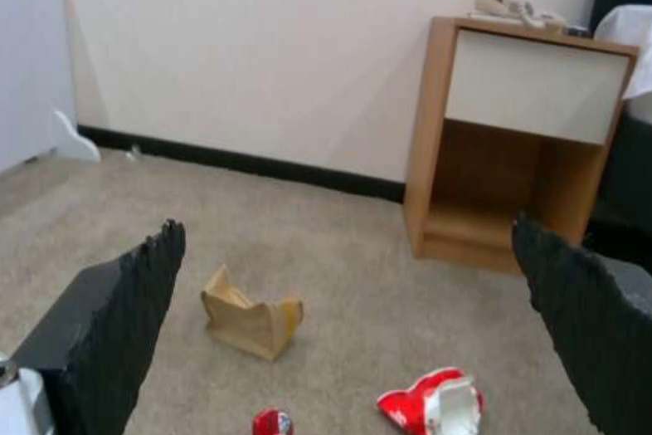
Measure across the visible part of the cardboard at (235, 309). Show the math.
Actual size ~ 16.8 cm
Opposite edges: (201, 294), (294, 335)
Size in pixels = sqrt((294 - 201)**2 + (335 - 294)**2) = 102 px
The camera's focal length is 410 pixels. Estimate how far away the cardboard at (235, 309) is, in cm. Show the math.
Depth = focal length * actual size / size in pixels = 410 * 16.8 / 102 = 67.5 cm
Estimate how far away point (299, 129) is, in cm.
132.8
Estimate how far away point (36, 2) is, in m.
1.174
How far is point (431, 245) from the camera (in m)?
1.063
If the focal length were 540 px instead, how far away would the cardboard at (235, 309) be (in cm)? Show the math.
Depth = focal length * actual size / size in pixels = 540 * 16.8 / 102 = 88.9 cm
